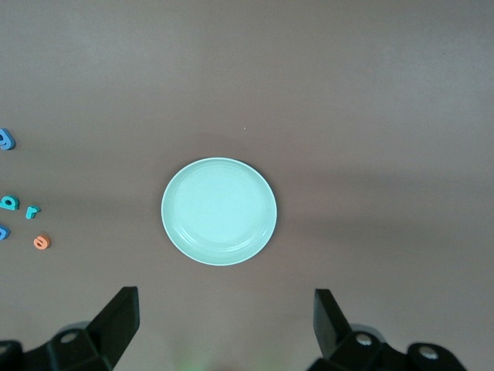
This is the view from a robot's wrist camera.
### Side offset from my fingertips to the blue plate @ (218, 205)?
3.9 centimeters to the left

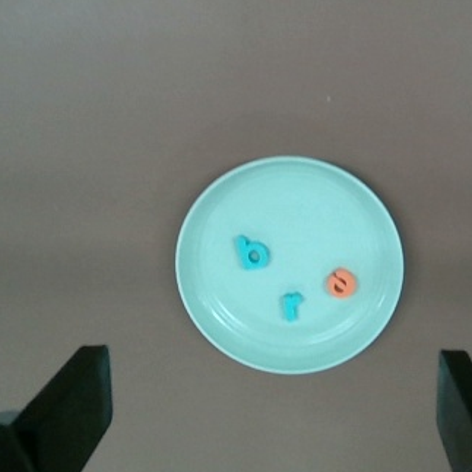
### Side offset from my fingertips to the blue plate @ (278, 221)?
2.0 centimeters to the left

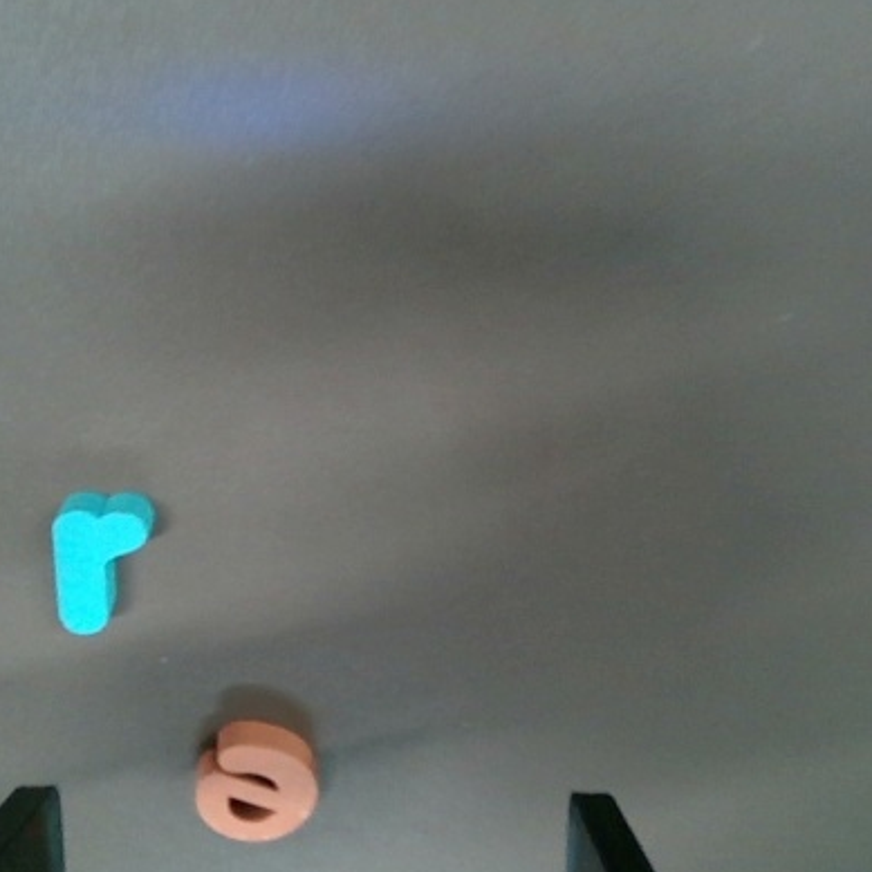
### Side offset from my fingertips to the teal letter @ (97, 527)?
3.9 centimeters to the left

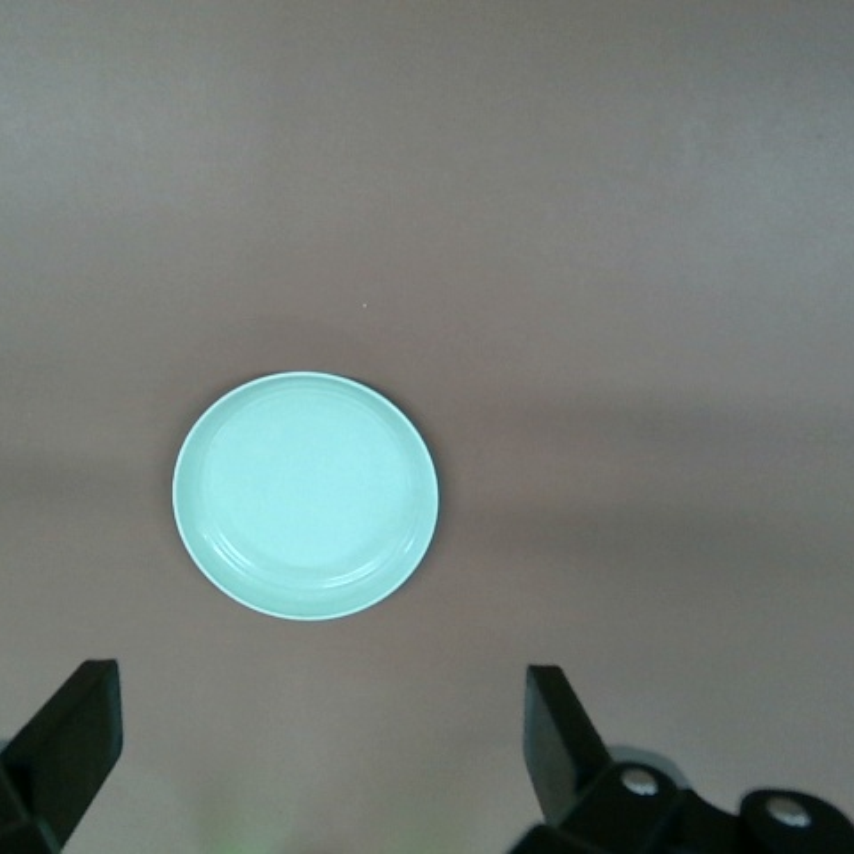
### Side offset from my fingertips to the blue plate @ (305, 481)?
3.9 centimeters to the left

